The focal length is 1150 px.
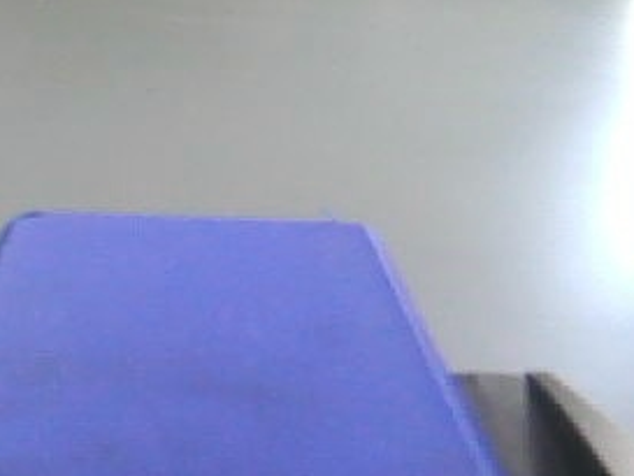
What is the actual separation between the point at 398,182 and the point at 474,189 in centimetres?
14.2

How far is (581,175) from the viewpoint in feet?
7.424

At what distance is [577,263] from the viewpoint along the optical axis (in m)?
2.004

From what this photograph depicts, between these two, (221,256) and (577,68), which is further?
(577,68)

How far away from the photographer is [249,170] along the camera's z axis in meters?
2.155

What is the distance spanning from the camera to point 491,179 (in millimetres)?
2215

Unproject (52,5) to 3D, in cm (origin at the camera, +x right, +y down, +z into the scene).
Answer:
(-64.6, -57.1, 272.4)

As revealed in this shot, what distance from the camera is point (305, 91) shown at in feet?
8.057

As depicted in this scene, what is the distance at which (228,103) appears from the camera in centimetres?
238.0

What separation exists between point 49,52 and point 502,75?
3.342 ft

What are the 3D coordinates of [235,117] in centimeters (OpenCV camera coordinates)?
(-16.4, -24.8, 232.4)

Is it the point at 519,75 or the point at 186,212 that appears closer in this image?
the point at 186,212

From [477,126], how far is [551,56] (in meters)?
0.433

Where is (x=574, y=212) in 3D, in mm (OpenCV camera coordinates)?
(462, -50, 2146)

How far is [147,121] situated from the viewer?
226.8 cm

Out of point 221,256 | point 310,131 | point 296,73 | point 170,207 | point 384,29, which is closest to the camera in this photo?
point 221,256

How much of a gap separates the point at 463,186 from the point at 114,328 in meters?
2.115

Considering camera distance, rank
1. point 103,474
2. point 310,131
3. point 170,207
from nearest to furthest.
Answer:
point 103,474 → point 170,207 → point 310,131

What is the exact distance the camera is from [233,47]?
8.577ft

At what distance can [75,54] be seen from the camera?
8.203 ft

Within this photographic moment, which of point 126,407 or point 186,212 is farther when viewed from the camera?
point 186,212

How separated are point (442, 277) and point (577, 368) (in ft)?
0.876

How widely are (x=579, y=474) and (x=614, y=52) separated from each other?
2801mm
